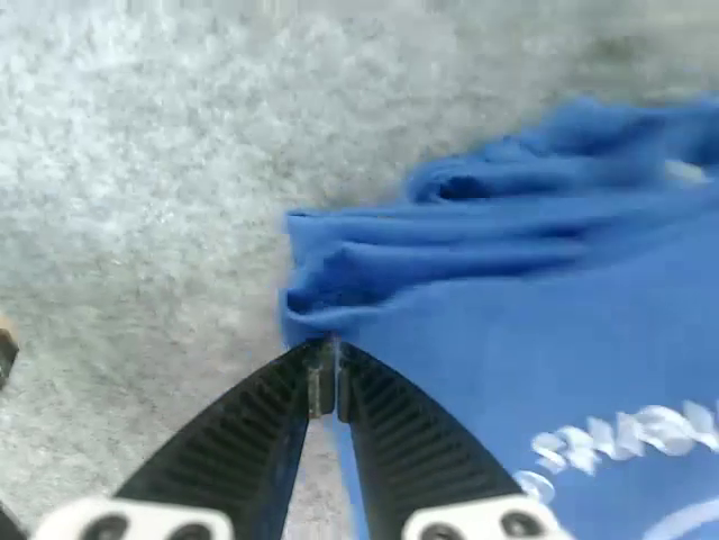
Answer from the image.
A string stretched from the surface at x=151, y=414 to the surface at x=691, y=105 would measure 193 mm.
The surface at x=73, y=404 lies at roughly 183 mm from the camera.
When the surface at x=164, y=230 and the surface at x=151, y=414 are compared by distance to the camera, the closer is the surface at x=164, y=230.
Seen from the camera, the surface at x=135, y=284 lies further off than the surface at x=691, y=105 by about 34 mm.
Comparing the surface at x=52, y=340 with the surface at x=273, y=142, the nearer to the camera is the surface at x=273, y=142.
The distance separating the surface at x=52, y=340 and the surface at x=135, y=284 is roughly 39 mm.
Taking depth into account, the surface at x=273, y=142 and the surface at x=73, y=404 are 125 mm apart.
